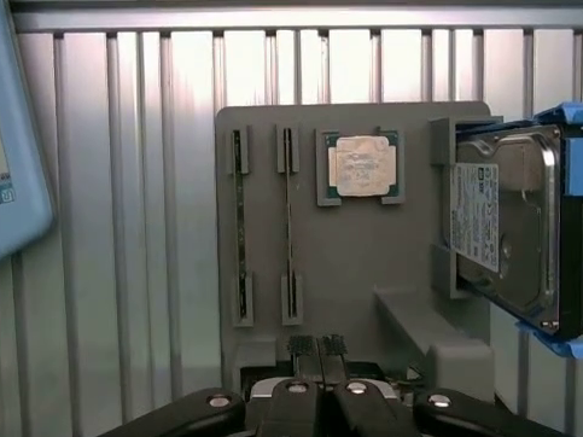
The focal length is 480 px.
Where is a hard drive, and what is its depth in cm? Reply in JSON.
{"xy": [523, 234], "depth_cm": 24.0}
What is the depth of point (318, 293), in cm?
36.2
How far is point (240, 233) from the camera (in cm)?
35.5
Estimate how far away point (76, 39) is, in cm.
35.5
